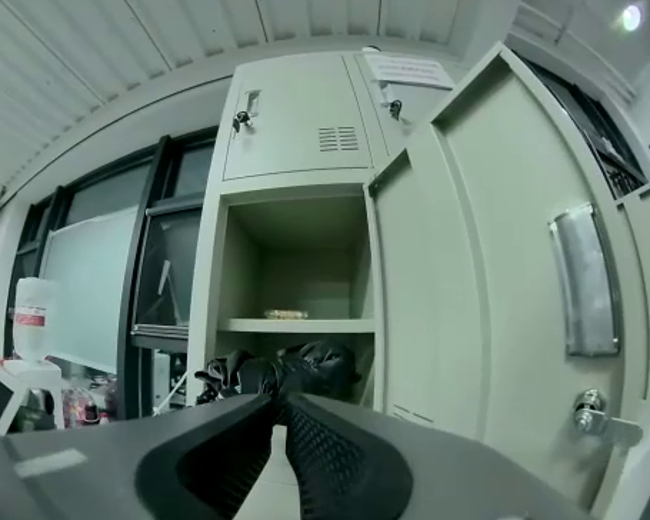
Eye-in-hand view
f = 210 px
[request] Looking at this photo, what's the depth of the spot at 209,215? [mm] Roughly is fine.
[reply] 323 mm
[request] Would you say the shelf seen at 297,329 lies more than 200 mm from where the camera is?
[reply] yes
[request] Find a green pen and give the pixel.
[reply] no green pen visible
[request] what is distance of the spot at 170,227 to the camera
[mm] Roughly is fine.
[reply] 1152 mm
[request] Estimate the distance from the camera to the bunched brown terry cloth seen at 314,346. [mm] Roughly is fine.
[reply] not in view
